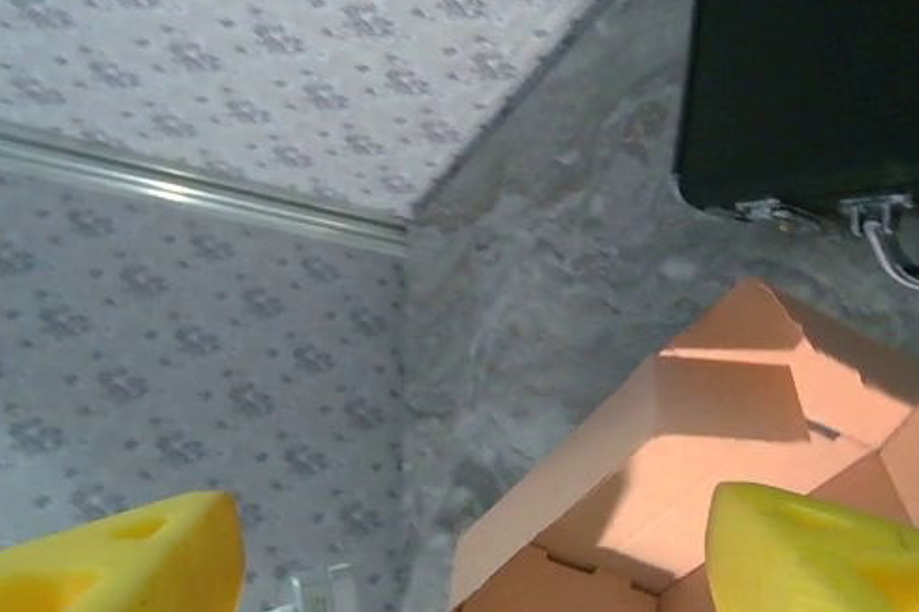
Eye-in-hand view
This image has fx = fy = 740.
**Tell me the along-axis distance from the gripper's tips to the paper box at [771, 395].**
0.116 m from the fingertips.

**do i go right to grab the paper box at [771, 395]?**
Yes.

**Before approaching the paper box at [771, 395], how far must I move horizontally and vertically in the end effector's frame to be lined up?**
It's 0.094 m right and 0.066 m down.

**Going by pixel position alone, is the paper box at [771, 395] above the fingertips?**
Yes.

